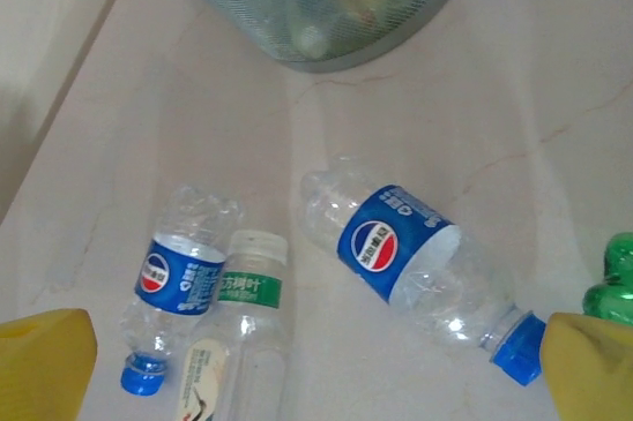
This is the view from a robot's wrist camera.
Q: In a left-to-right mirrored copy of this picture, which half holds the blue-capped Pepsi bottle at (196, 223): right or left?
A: right
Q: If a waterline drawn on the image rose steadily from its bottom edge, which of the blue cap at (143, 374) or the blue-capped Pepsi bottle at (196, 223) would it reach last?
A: the blue-capped Pepsi bottle
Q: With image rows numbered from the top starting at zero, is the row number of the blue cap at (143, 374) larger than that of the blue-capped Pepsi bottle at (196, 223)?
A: yes
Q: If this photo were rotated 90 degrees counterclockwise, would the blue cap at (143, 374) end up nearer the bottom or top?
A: bottom
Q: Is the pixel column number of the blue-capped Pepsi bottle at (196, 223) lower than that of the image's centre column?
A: yes
